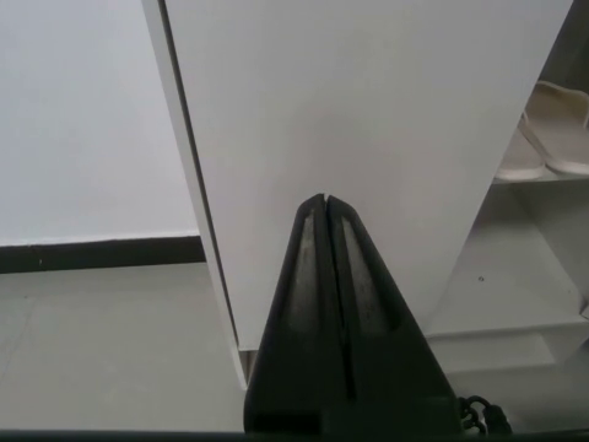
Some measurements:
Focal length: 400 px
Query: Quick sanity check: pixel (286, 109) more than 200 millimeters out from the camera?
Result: yep
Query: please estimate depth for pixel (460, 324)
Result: 550 millimeters
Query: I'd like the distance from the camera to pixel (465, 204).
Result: 359 millimeters
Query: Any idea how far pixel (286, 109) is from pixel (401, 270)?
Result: 225 millimeters
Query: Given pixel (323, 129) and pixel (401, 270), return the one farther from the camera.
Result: pixel (401, 270)
